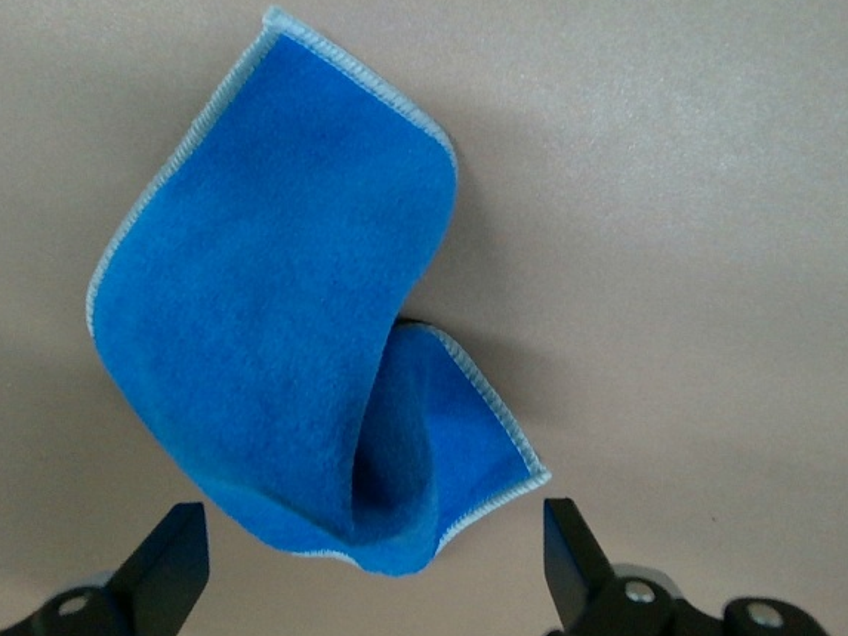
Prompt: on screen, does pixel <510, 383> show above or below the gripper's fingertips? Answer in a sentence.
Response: In the photo, pixel <510, 383> is above the gripper's fingertips.

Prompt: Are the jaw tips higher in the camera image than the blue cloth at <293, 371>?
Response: No.

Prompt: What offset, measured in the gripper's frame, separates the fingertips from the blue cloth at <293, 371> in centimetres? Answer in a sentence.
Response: In the tool frame, the blue cloth at <293, 371> is offset from the fingertips by 2.2 cm to the left, 4.1 cm up and 0.4 cm back.

